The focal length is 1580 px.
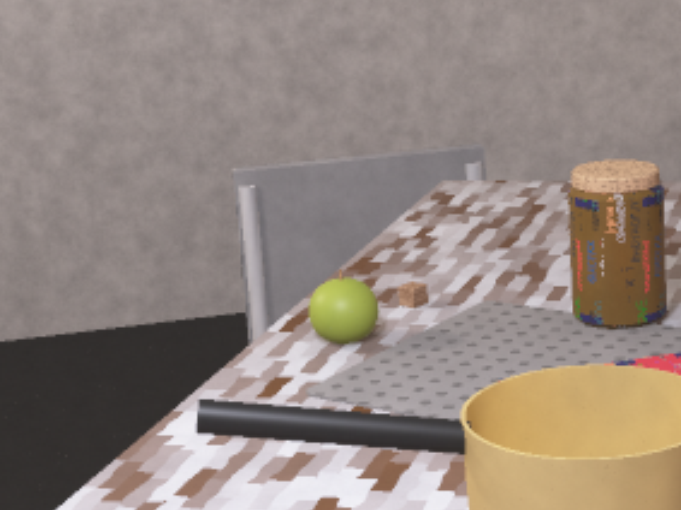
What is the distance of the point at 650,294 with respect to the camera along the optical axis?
4.750ft

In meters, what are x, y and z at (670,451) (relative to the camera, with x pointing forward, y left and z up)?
(0.942, -0.199, -0.119)

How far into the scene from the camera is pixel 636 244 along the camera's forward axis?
1.43 meters

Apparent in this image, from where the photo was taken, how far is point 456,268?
170.9cm

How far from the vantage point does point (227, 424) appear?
997 millimetres

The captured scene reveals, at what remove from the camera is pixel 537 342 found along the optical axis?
1438 millimetres

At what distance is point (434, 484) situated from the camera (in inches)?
45.50

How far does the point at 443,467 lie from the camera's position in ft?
3.88

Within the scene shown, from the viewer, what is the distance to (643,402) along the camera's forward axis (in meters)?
1.08

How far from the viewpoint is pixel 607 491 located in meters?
0.94
